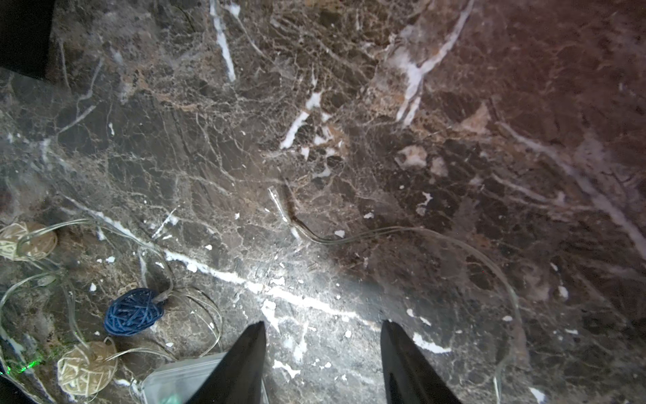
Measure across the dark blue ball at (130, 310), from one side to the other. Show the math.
Real size ≈ 2.7 cm
Edge pixels: (121, 295), (143, 330)
Apparent size = √((143 - 121)² + (330 - 295)²) = 41 px
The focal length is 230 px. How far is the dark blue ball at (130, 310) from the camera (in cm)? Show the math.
Distance from the camera = focal length · real size / apparent size = 230 · 2.7 / 41 = 15.1 cm
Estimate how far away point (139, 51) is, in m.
0.165
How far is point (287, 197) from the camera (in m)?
0.146
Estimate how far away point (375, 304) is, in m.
0.138
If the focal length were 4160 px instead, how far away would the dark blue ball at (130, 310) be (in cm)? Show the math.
Distance from the camera = focal length · real size / apparent size = 4160 · 2.7 / 41 = 274.0 cm
